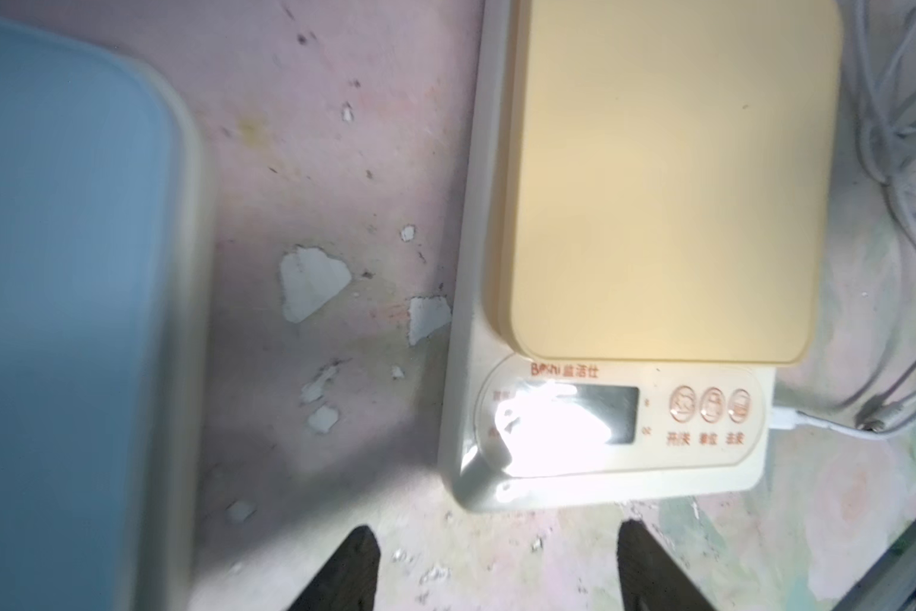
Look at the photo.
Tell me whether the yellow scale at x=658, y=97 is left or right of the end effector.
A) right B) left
A
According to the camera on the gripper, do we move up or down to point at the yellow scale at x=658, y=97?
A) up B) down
A
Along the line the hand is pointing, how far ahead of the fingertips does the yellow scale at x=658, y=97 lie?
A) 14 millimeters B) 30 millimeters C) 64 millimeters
C
